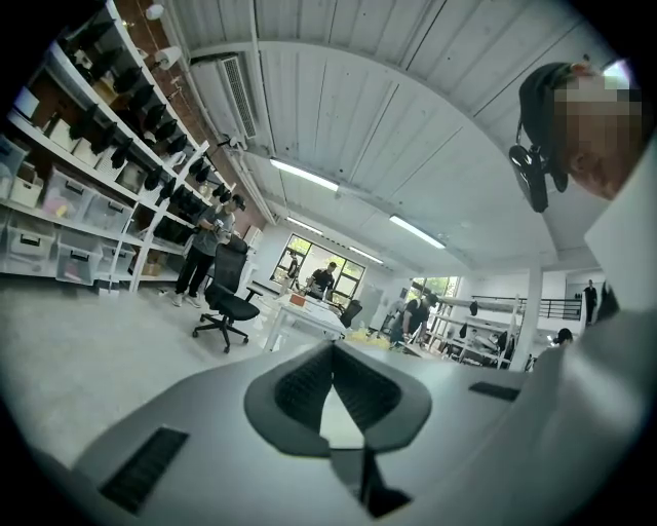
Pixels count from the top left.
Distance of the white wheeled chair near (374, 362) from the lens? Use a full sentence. I don't see the white wheeled chair anywhere in the frame.
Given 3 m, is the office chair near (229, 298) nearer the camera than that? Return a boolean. True
